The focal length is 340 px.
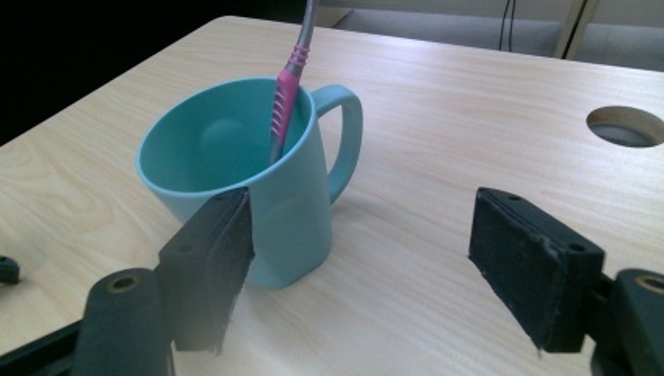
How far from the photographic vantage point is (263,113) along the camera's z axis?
20.2cm

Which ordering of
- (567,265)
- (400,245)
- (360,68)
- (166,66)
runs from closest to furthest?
(567,265), (400,245), (360,68), (166,66)

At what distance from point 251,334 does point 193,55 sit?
1.330 ft

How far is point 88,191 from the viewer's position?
30.5 centimetres

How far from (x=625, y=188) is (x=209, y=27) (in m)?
0.55

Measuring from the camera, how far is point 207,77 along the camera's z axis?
0.41m

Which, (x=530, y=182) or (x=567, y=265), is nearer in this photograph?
(x=567, y=265)

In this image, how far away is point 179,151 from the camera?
0.19 metres

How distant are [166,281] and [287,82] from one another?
0.12 m

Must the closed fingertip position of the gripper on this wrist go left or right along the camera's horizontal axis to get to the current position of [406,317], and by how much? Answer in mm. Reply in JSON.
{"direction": "right", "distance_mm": 33}

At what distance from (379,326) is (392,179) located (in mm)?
110

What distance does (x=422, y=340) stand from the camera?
0.18 meters

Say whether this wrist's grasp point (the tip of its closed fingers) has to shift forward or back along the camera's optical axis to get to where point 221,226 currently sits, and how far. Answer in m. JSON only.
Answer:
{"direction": "back", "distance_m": 0.034}

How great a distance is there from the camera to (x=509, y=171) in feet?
0.80

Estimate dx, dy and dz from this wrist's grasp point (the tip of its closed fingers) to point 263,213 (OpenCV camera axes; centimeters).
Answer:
(-3.8, 0.5, 3.7)

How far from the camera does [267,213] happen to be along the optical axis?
0.15m

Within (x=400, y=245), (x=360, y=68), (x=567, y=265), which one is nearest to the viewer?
(x=567, y=265)

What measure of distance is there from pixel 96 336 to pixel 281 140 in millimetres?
127

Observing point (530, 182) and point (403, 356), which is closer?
point (403, 356)

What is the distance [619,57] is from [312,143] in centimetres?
157.1

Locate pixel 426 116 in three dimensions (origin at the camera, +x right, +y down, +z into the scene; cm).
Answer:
(8.4, -6.2, 30.0)

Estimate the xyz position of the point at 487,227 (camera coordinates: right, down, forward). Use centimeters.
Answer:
(4.2, 1.1, 9.2)

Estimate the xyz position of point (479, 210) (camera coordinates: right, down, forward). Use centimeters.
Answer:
(4.2, 0.7, 9.5)

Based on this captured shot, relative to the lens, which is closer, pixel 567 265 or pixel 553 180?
pixel 567 265

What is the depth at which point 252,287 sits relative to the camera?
214 millimetres

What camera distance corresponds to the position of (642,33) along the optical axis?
45.17 inches

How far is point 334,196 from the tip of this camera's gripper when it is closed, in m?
0.11
